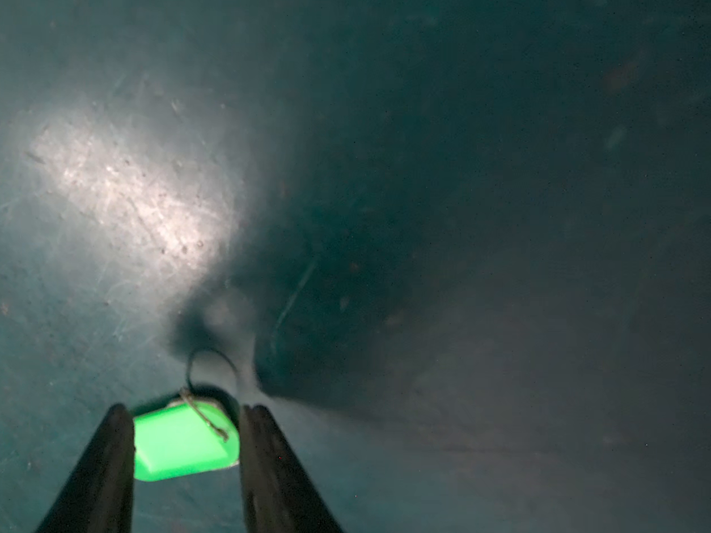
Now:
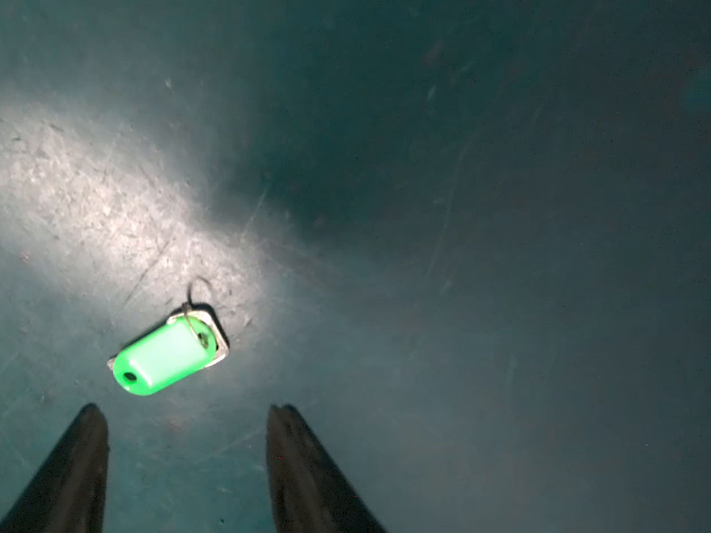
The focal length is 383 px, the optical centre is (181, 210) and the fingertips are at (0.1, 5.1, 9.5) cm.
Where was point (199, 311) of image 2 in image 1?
[212, 400]
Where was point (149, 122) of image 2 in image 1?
[151, 156]
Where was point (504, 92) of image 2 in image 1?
out of view
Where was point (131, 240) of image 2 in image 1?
[127, 304]
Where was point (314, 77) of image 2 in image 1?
[397, 106]
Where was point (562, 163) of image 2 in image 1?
out of view
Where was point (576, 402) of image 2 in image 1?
out of view
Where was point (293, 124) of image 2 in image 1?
[361, 174]
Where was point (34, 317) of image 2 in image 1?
[17, 377]
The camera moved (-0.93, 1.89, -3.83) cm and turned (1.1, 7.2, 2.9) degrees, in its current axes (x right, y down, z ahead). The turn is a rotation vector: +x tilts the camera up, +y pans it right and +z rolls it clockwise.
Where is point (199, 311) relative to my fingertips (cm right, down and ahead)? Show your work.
In image 1: (212, 400)
Lens distortion: small
Corrected for the turn = (212, 400) rotated by (-1.1, -7.2, -2.9) degrees = (174, 408)
Parallax in y = 408 - 311 = 97 px
Pixels from centre = 408 - 210 = 198 px
Depth = (focal length × move down - pixels from centre × move ahead) / parallax = (383 × 1.89 - 198 × (-3.83)) / 97 = (723.87 - (-758.34)) / 97 = 1482.21 / 97 = 15.3 cm
Right of the camera ≈ 0.7 cm
Down from the camera ≈ 3.8 cm
Offset = (right, down, depth) - fingertips = (0.7, 3.8, 15.3) - (0.1, 5.1, 9.5) = (0.6, -1.3, 5.8) cm
Between the fingers? no
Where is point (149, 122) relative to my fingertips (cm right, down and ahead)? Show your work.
In image 1: (151, 156)
Lens distortion: small
Corrected for the turn = (151, 156) rotated by (-1.1, -7.2, -2.9) degrees = (99, 165)
Parallax in x = 99 - 149 = -50 px
Pixels from centre = 99 - 181 = -82 px
Depth = (focal length × move right - pixels from centre × move ahead) / parallax = (383 × (-0.93) - (-82) × (-3.83)) / (-50) = (-356.19 - 314.06) / (-50) = -670.25 / (-50) = 13.4 cm
Right of the camera ≈ -1.1 cm
Down from the camera ≈ -2.9 cm
Offset = (right, down, depth) - fingertips = (-1.1, -2.9, 13.4) - (0.1, 5.1, 9.5) = (-1.2, -8.0, 3.9) cm
Between the fingers? no
